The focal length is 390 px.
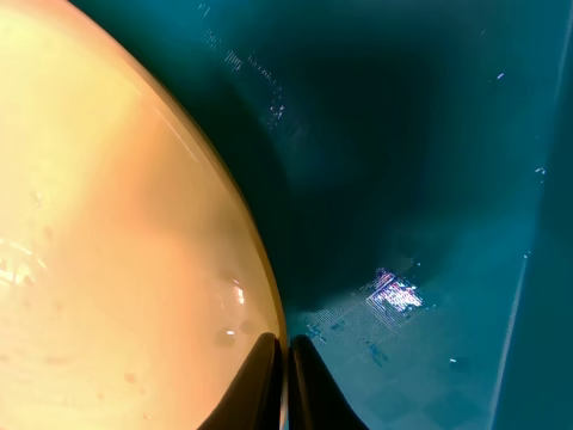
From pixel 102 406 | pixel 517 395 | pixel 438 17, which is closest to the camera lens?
pixel 438 17

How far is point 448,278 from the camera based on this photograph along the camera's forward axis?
9.8 centimetres

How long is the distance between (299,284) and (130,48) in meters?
0.072

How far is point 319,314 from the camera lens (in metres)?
0.108

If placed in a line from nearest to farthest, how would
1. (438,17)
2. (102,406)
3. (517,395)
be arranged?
(438,17)
(517,395)
(102,406)

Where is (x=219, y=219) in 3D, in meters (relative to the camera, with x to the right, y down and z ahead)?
(-0.017, 0.001, 0.100)

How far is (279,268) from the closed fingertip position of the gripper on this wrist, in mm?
22

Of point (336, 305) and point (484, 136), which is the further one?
point (336, 305)

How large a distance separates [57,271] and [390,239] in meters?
0.094

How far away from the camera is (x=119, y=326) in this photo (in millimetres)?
115

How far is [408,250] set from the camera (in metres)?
0.097

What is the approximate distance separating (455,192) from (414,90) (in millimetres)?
25

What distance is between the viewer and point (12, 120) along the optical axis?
0.098 meters

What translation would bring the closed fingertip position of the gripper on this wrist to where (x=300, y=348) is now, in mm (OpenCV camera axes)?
(4, -6, -12)

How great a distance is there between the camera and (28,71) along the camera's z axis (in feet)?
0.305

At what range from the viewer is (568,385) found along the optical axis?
0.090 meters

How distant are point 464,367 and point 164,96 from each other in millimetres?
106

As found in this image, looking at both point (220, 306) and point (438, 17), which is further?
point (220, 306)

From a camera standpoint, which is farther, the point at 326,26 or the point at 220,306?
the point at 220,306

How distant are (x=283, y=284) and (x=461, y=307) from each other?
47 millimetres

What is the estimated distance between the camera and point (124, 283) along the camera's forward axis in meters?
0.109

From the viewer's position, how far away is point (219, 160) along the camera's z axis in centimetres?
9.6

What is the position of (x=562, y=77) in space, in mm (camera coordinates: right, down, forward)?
(56, -28, 78)

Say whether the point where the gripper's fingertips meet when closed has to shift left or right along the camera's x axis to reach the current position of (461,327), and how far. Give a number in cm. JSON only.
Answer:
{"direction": "right", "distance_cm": 4.7}

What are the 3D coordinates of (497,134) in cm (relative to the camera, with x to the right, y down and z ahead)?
(4.6, -1.7, 8.4)

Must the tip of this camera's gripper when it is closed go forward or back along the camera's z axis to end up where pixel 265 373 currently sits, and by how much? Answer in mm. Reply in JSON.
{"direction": "back", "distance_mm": 23}

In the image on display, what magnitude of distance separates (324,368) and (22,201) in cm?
9.2
